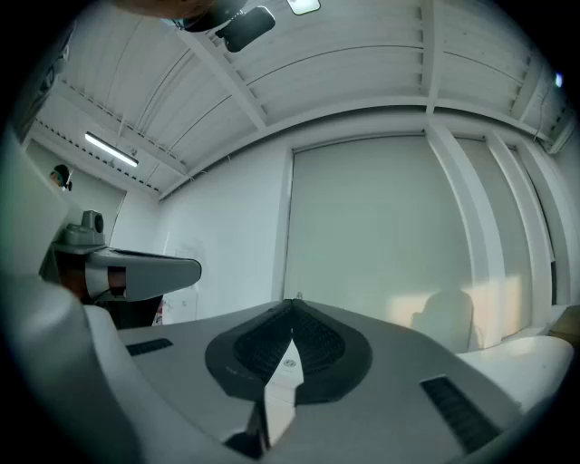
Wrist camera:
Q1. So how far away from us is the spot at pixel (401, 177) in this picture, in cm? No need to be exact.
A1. Somewhere near 93cm.

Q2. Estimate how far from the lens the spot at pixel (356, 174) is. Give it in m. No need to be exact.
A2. The spot at pixel (356, 174) sits about 1.09m away.

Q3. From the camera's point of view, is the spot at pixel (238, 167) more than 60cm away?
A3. yes

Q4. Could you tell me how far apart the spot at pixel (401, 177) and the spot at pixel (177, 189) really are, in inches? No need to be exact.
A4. Around 143in.

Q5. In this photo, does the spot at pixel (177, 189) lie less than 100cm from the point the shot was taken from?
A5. no

